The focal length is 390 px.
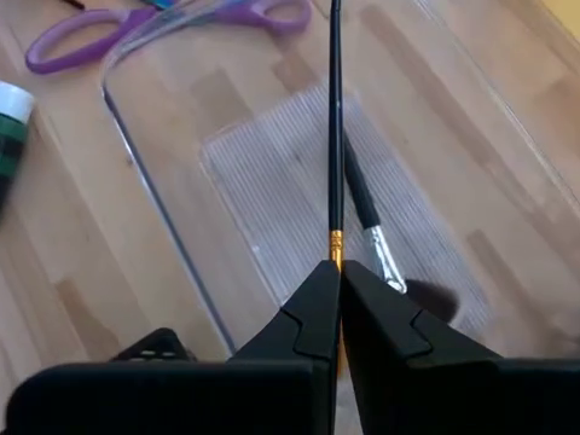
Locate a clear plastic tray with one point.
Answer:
(156, 207)

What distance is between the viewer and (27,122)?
28.9 centimetres

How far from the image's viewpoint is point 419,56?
289mm

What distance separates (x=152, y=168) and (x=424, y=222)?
0.635ft

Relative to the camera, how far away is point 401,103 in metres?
0.283

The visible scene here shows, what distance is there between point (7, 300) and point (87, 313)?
56 mm

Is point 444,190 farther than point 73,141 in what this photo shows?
No

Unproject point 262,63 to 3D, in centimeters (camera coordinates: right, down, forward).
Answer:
(-2.0, -11.5, 29.7)

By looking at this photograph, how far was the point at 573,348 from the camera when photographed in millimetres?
242

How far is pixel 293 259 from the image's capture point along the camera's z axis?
0.872ft

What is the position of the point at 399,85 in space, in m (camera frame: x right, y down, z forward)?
(0.080, -0.097, 0.286)

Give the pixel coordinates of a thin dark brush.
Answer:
[334, 144]

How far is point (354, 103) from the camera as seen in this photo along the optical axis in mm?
284

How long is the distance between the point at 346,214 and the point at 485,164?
10.4 cm

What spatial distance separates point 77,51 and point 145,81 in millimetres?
54

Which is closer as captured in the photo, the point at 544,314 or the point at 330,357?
the point at 330,357

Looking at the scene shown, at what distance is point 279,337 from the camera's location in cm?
6.6

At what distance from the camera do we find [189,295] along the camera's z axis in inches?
10.52

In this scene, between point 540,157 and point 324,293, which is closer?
point 324,293
